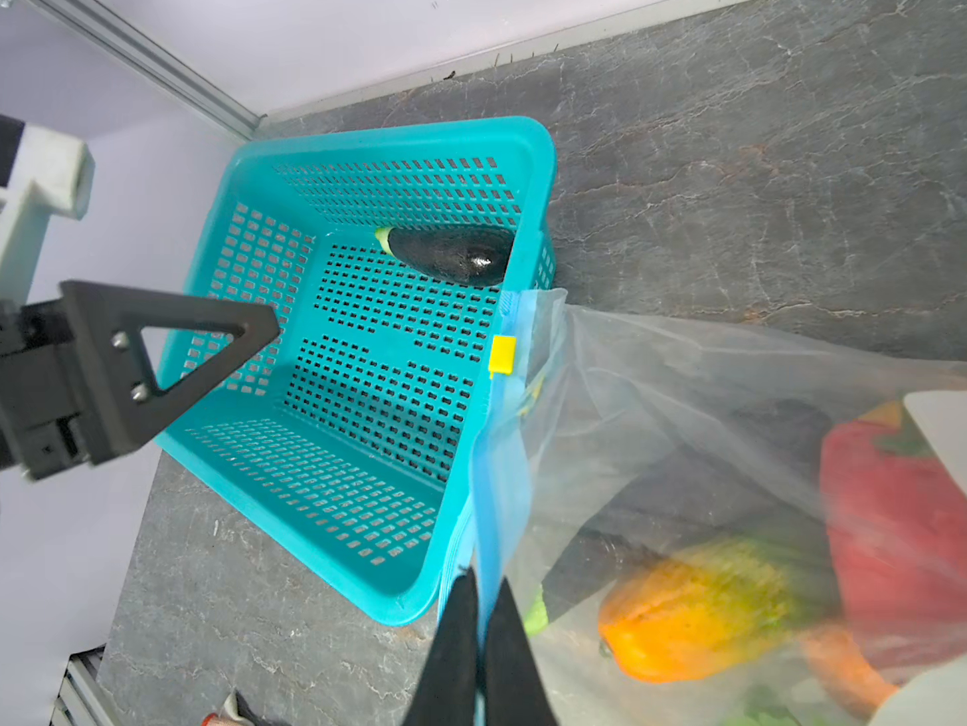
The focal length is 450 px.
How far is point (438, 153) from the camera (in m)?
0.291
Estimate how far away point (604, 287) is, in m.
0.314
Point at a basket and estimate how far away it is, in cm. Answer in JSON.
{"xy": [331, 441], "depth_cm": 40.9}
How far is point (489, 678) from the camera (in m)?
0.066
